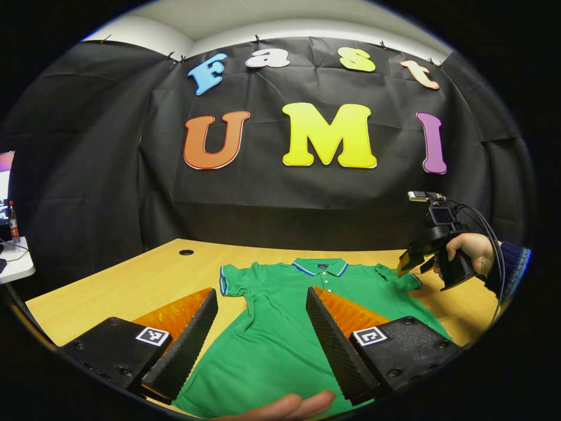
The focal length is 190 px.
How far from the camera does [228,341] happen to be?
209 millimetres

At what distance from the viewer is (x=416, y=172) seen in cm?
54.9

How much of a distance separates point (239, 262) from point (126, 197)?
61.7 centimetres

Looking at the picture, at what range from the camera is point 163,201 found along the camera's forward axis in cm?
70.0

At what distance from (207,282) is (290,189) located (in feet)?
1.412

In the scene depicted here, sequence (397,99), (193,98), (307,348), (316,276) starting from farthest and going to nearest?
(193,98), (397,99), (316,276), (307,348)

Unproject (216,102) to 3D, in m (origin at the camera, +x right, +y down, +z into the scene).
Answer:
(-0.273, -0.554, 0.668)

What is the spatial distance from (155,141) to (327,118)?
74.4 centimetres

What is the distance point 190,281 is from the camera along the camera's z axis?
1.253 ft

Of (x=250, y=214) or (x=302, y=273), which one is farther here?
(x=250, y=214)

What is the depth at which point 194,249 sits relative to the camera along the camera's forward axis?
60.0 centimetres

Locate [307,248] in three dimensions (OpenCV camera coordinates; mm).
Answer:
(99, 157, 673)

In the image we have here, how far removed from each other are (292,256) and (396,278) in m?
0.336

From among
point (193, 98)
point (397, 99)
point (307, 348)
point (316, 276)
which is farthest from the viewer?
point (193, 98)

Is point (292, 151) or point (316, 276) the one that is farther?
point (292, 151)

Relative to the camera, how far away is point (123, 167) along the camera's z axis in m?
0.591

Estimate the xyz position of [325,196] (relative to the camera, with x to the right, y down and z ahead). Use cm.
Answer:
(15.3, -5.6, 62.4)

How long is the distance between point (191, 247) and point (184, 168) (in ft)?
1.207

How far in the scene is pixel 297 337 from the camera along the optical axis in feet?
0.749

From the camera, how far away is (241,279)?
41.4 centimetres

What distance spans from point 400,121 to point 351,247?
60.1cm

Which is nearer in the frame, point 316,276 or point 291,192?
point 316,276

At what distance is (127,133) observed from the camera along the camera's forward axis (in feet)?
1.867
